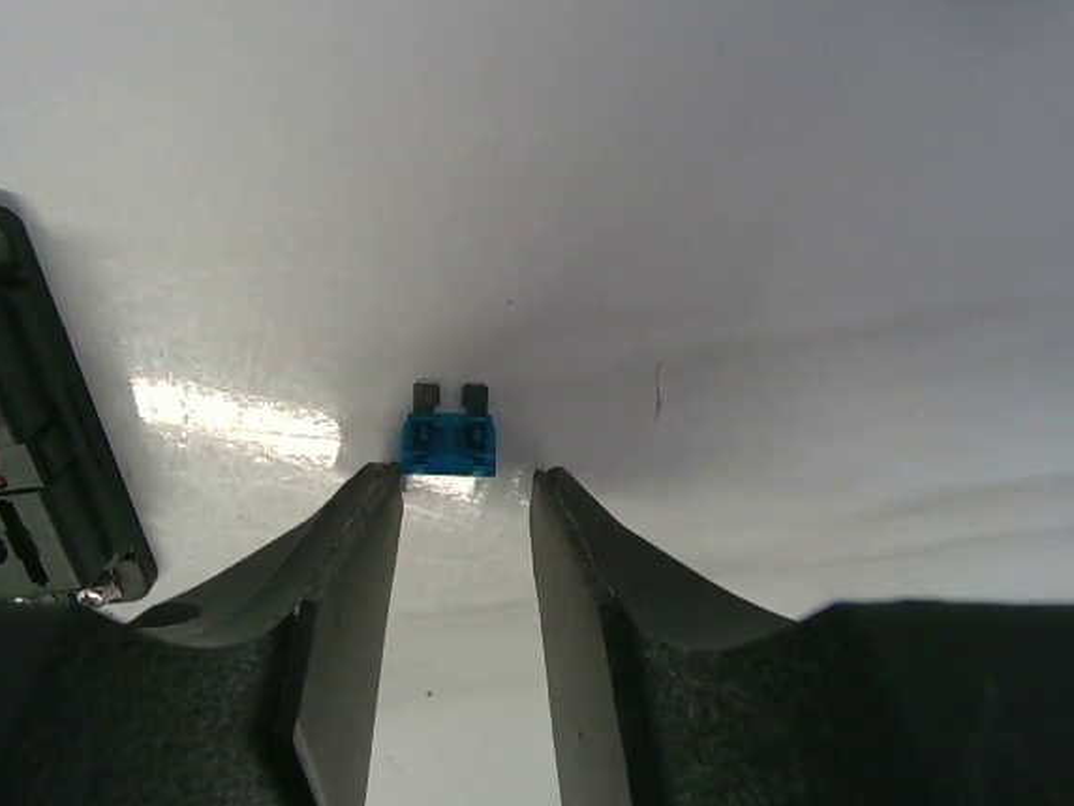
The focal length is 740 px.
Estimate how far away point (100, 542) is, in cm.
14.9
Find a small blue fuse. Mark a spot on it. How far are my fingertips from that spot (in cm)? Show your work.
Where the fingertips would meet: pixel (450, 481), depth ≈ 14.9 cm
Small blue fuse: pixel (442, 442), depth ≈ 14.7 cm
Ahead = object depth - fingertip depth = 14.7 - 14.9 = -0.2 cm
Right of the fingertips ≈ -0.2 cm
Down from the fingertips ≈ -0.8 cm
Total distance = √(ahead² + right² + down²) = √((-0.2)² + (-0.2)² + (-0.8)²) = 0.8 cm
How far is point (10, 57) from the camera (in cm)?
12.2
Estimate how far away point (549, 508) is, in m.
0.12
